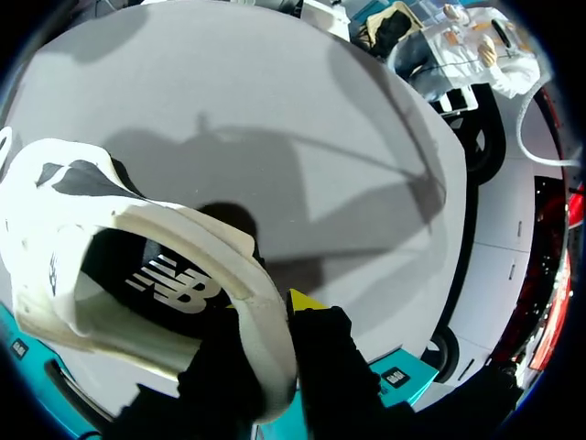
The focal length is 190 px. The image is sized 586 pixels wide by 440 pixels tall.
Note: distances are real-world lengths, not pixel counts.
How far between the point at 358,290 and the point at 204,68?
1.167 feet

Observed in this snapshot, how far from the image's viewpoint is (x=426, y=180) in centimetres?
31.0

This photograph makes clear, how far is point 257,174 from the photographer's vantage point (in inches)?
7.57

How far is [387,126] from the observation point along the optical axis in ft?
0.85

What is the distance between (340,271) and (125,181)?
0.27 m

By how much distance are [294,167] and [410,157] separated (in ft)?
0.78

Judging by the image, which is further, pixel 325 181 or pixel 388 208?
pixel 388 208

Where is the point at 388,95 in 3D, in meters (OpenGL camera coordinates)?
(0.186, 0.220, -0.259)

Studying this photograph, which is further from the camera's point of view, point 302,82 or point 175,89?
point 302,82

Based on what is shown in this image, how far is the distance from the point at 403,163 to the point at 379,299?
235 mm

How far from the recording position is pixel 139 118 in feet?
0.46

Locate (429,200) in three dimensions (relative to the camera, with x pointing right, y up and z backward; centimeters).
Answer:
(30.2, 3.8, -32.1)

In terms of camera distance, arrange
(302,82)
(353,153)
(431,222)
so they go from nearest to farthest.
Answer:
1. (302,82)
2. (353,153)
3. (431,222)

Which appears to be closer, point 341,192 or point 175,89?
point 175,89

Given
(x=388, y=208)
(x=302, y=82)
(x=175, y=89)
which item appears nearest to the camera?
(x=175, y=89)

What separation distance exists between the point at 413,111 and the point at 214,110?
1.233 feet

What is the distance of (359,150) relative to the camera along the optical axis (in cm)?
23.8

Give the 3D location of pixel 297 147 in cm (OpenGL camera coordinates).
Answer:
(1.3, 7.9, -20.5)

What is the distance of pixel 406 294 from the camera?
1.038 feet

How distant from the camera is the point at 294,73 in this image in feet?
0.64

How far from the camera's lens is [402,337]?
1.140ft

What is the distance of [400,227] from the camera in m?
0.28

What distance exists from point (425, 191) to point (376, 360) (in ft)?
1.26
